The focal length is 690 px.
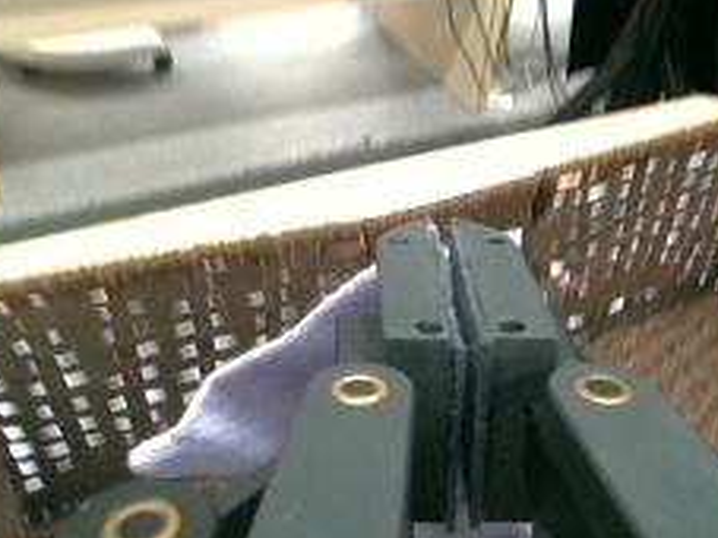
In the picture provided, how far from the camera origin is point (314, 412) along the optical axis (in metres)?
0.068

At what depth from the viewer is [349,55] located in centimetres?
202.8

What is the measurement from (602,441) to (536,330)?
0.060ft

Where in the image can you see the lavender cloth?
(245,409)

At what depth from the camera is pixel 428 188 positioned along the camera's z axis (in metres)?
0.494

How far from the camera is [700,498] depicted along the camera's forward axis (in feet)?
0.185

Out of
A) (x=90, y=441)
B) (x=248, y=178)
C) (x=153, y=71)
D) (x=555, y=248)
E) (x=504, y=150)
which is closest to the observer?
(x=90, y=441)

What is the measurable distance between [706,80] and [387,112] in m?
0.759

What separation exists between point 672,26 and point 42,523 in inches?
58.99

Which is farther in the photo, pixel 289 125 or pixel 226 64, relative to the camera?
pixel 226 64

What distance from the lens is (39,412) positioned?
249 mm

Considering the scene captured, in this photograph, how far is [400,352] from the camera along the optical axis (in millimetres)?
81

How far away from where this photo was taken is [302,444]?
0.064m

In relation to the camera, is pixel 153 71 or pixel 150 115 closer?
pixel 150 115

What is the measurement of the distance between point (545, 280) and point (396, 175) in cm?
20.9

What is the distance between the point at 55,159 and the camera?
5.153ft

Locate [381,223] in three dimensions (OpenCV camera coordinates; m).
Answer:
(0.009, -0.018, 0.262)

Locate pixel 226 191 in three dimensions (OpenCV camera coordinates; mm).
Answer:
(-290, -171, 1505)
